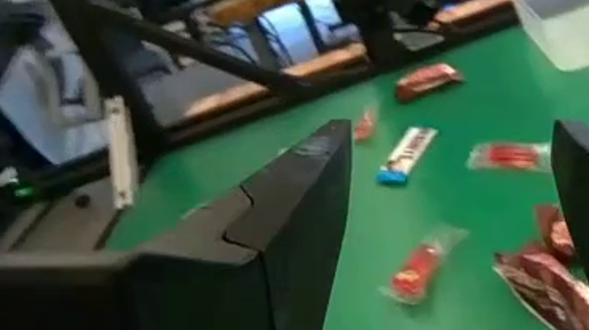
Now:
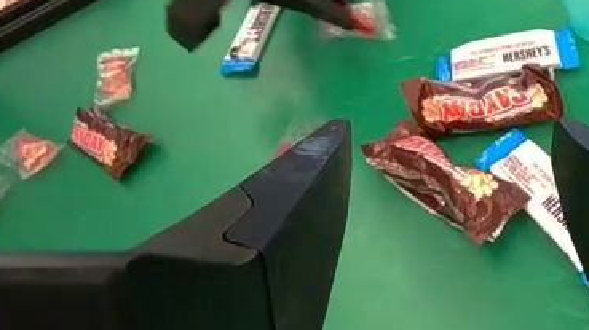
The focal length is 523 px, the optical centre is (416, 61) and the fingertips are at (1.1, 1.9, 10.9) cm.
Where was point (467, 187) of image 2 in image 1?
[588, 300]
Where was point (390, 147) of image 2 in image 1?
[518, 257]
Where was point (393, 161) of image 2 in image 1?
[520, 270]
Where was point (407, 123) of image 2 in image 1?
[537, 243]
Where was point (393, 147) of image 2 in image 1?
[521, 257]
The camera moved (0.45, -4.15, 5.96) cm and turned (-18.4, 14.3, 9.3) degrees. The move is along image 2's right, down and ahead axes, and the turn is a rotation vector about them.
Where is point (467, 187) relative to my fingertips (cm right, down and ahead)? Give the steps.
Same point in image 1: (588, 300)
Lens distortion: small
Without the rotation = (588, 300) rotated by (18.4, -14.3, -9.3) degrees = (462, 94)
Parallax in y = 94 - 187 = -93 px
Pixels from centre = 94 - 61 = 33 px
Depth = (focal length · move down - pixels from centre · move ahead) / parallax = (523 · (-4.15) - 33 · 5.96) / (-93) = (-2170.45 - 196.68) / (-93) = -2367.13 / (-93) = 25.5 cm
Right of the camera = (x - centre x) · depth / focal length = (467 - 416) · 25.5 / 523 = 2.5 cm
Down from the camera = (y - centre y) · depth / focal length = (187 - 61) · 25.5 / 523 = 6.1 cm
From the fingertips = (right, down, depth) - fingertips = (2.5, 6.1, 25.5) - (1.1, 1.9, 10.9) = (1.4, 4.2, 14.6) cm
Would closing now pinch that exact spot? no
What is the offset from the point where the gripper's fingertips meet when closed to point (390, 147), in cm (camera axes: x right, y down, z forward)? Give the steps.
Same point in image 1: (518, 257)
Lens distortion: small
Without the rotation = (518, 257) rotated by (18.4, -14.3, -9.3) degrees = (398, 71)
Parallax in y = 71 - 147 = -76 px
Pixels from centre = 71 - 61 = 10 px
Depth = (focal length · move down - pixels from centre · move ahead) / parallax = (523 · (-4.15) - 10 · 5.96) / (-76) = (-2170.45 - 59.6) / (-76) = -2230.05 / (-76) = 29.3 cm
Right of the camera = (x - centre x) · depth / focal length = (390 - 416) · 29.3 / 523 = -1.5 cm
Down from the camera = (y - centre y) · depth / focal length = (147 - 61) · 29.3 / 523 = 4.8 cm
From the fingertips = (right, down, depth) - fingertips = (-1.5, 4.8, 29.3) - (1.1, 1.9, 10.9) = (-2.6, 2.9, 18.4) cm
Would closing now pinch that exact spot? no
